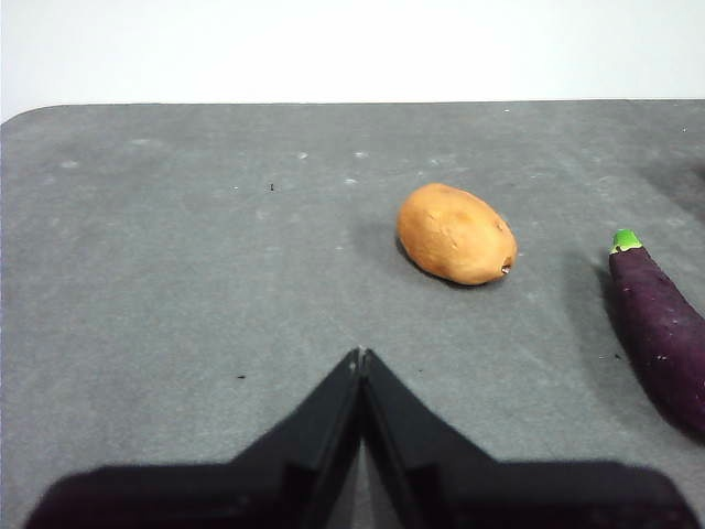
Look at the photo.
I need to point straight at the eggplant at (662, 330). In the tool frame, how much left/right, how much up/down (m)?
It's 0.162m right and 0.056m down in the gripper's frame.
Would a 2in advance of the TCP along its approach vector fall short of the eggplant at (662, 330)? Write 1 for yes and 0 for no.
1
